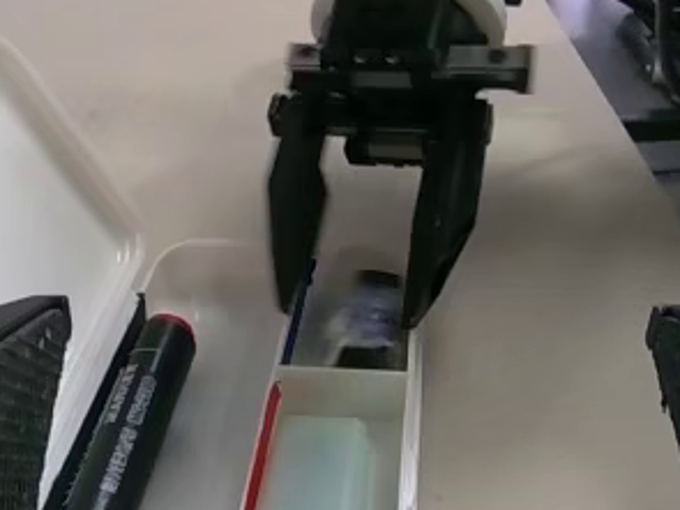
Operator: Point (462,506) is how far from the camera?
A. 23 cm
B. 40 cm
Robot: A
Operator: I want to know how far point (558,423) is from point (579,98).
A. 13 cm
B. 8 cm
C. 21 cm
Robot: C
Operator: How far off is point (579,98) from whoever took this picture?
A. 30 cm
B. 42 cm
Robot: B
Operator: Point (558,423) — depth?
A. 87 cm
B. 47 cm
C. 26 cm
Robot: C
